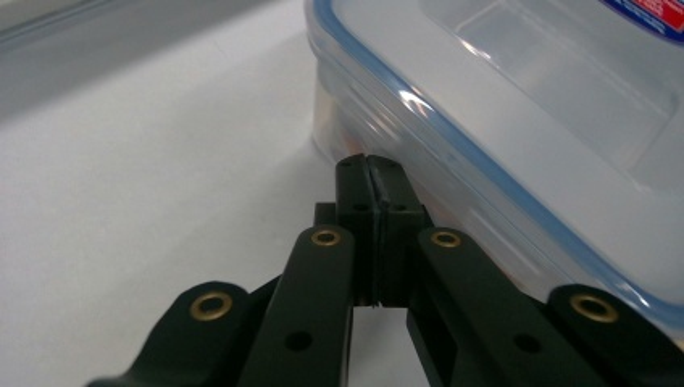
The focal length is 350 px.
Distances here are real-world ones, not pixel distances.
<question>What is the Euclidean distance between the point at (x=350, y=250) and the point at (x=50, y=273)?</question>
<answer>109 mm.</answer>
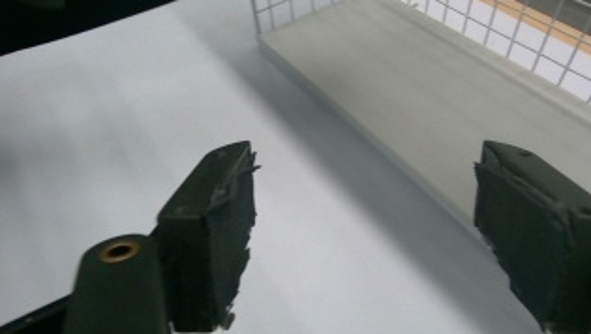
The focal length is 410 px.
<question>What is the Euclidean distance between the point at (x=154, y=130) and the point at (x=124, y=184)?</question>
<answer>57 mm.</answer>
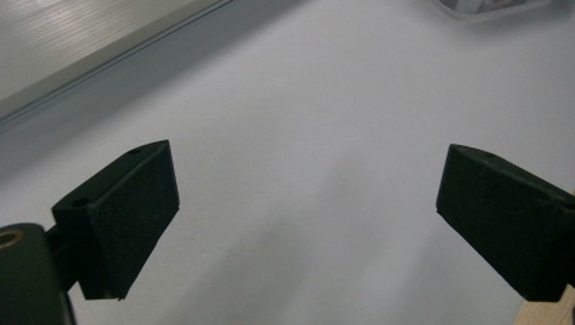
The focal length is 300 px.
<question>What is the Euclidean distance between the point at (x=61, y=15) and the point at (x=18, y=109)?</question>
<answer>81 mm.</answer>
